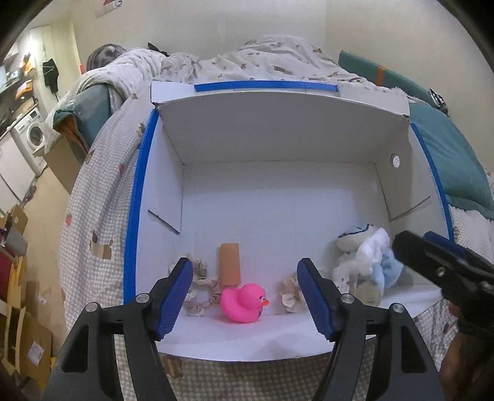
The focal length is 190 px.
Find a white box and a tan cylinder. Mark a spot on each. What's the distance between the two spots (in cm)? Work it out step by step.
White box: pixel (278, 191), depth: about 26.1 cm
Tan cylinder: pixel (230, 262), depth: about 22.0 cm
Gap in the image plane: about 10.9 cm
Depth gap = 26.1 - 22.0 = 4.1 cm
Total distance = sqrt(gap in the image plane^2 + depth gap^2) = sqrt(10.9^2 + 4.1^2) = 11.6 cm
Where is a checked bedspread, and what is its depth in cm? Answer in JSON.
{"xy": [102, 222], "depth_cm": 26.1}
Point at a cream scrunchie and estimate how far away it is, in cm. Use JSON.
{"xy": [290, 295], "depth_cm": 20.3}
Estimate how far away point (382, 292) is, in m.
0.16
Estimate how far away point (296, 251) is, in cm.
23.2
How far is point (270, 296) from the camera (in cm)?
21.1
